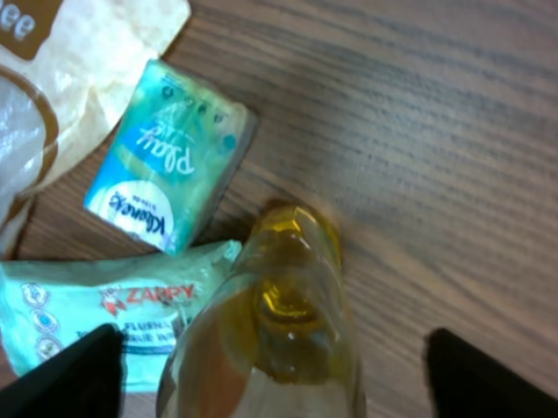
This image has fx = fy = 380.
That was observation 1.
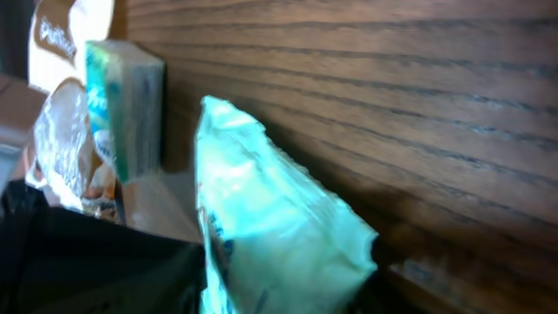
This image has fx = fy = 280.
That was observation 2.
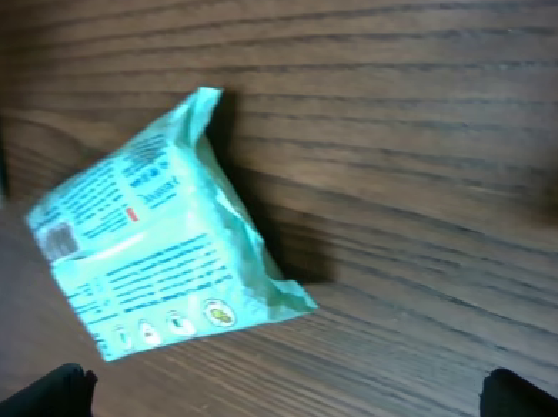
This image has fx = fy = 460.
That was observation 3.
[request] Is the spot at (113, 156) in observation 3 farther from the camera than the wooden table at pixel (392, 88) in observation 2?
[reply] yep
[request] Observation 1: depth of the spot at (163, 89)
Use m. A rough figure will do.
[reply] 0.16 m
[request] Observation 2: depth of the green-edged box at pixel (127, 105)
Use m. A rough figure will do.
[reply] 0.15 m
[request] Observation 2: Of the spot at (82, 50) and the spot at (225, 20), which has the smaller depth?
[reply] the spot at (225, 20)
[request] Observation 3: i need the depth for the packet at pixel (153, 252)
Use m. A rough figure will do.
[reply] 0.16 m
